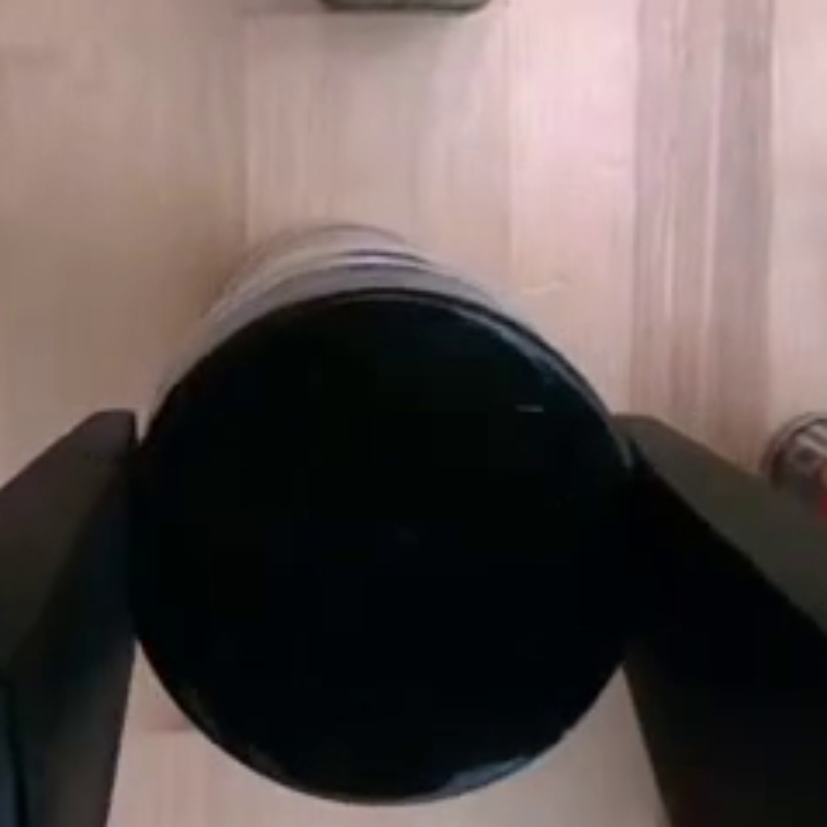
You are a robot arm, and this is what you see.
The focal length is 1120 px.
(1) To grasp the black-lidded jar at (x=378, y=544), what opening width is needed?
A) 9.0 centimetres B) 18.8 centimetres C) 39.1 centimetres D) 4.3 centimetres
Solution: D) 4.3 centimetres
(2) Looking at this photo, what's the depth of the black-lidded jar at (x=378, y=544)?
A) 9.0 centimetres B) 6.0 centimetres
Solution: A) 9.0 centimetres
